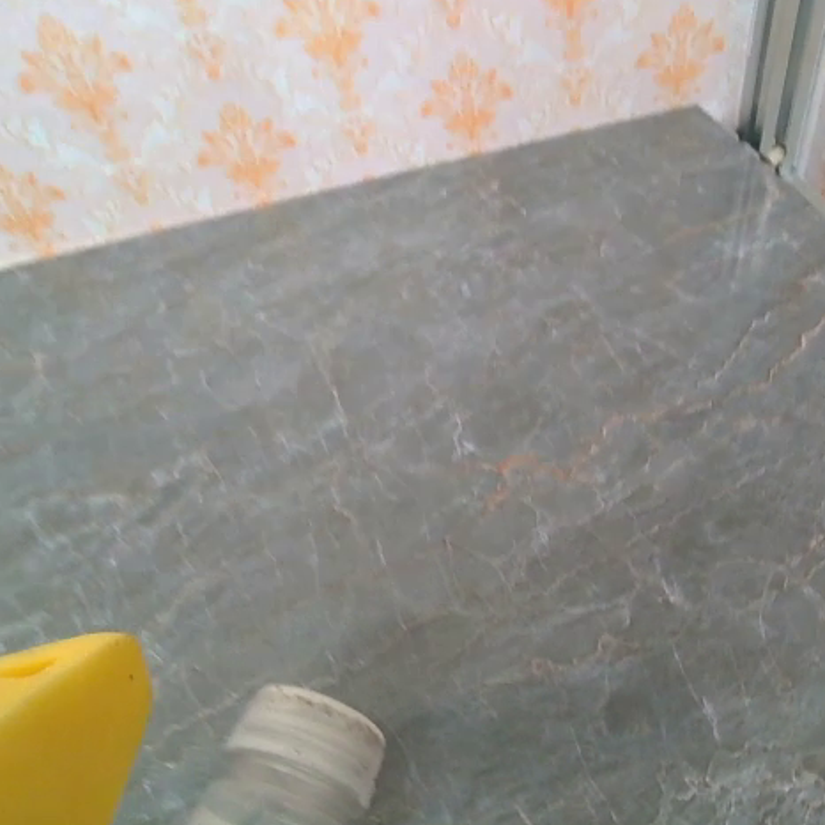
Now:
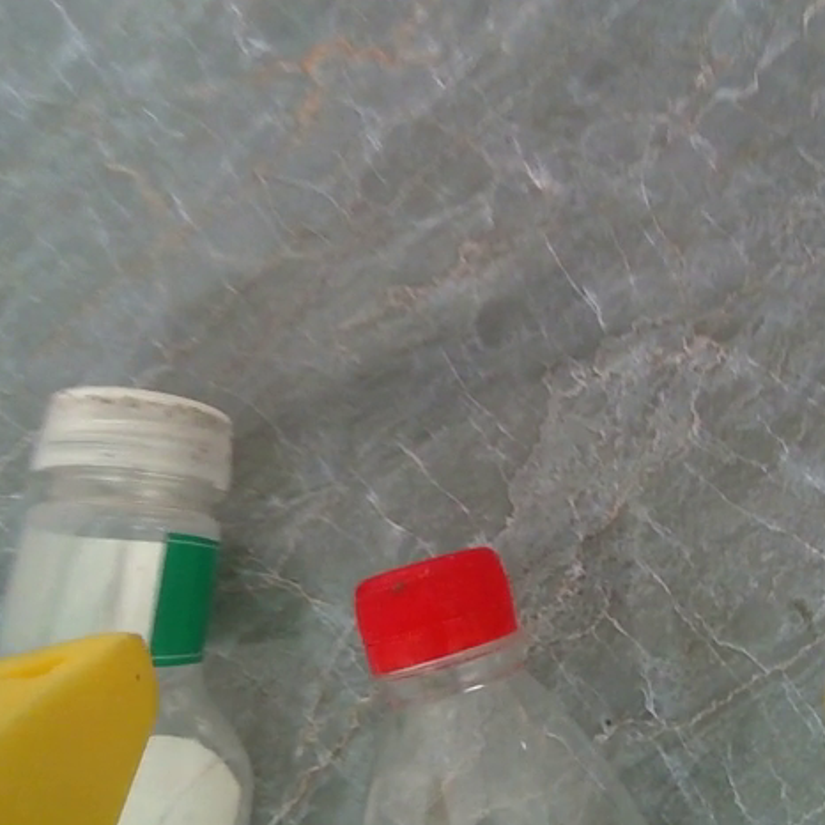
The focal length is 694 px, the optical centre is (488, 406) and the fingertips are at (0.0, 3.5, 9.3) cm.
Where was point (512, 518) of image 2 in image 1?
out of view
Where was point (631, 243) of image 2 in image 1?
[748, 668]
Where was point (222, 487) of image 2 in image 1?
[364, 804]
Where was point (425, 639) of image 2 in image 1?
out of view
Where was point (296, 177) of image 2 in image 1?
[475, 550]
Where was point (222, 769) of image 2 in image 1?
out of view
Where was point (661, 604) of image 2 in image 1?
out of view
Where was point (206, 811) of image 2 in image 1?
out of view
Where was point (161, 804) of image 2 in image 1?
out of view
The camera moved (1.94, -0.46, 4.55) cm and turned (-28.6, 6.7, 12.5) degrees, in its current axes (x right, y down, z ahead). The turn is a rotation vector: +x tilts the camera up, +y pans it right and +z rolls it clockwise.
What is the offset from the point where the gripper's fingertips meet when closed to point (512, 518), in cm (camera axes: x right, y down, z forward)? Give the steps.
Match in image 1: out of view, so can't triangulate
Estimated depth ≈ 17.4 cm
Right of the camera = (x - centre x) * depth / focal length = (512 - 488) * 17.4 / 694 = 0.6 cm
Down from the camera = (y - centre y) * depth / focal length = (518 - 406) * 17.4 / 694 = 2.8 cm
From the fingertips = (right, down, depth) - fingertips = (0.6, 2.8, 17.4) - (0.0, 3.5, 9.3) = (0.6, -0.7, 8.1) cm
Between the fingers? no
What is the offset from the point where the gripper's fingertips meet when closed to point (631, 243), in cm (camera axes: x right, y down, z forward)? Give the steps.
Match in image 1: (748, 668)
Lens distortion: small, but the shift is too small to rely on once the turn is undone
Estimated depth ≈ 18.6 cm
Right of the camera = (x - centre x) * depth / focal length = (631 - 488) * 18.6 / 694 = 3.8 cm
Down from the camera = (y - centre y) * depth / focal length = (243 - 406) * 18.6 / 694 = -4.4 cm
From the fingertips = (right, down, depth) - fingertips = (3.8, -4.4, 18.6) - (0.0, 3.5, 9.3) = (3.8, -7.9, 9.3) cm
Between the fingers? no
